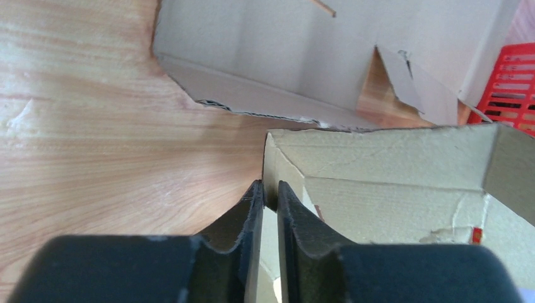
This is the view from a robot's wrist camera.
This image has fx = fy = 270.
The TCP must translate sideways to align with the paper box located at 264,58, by 0.4 cm left.
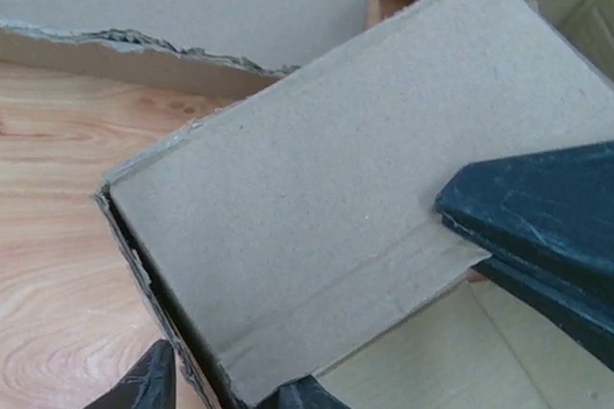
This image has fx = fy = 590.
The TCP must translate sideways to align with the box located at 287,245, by 1.4 cm right.
